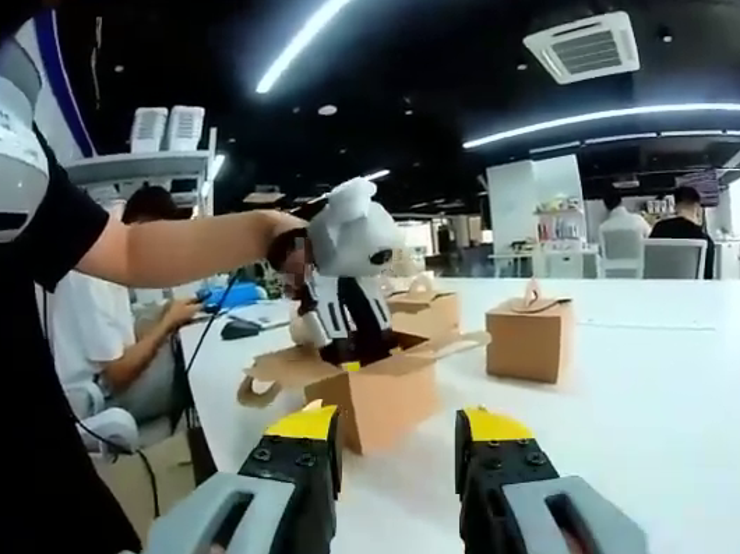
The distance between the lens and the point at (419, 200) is 526 centimetres.
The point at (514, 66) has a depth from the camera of 202 centimetres.
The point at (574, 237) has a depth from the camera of 314 centimetres.
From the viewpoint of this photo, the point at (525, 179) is 449 centimetres away.
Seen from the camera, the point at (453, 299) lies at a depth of 49 centimetres.
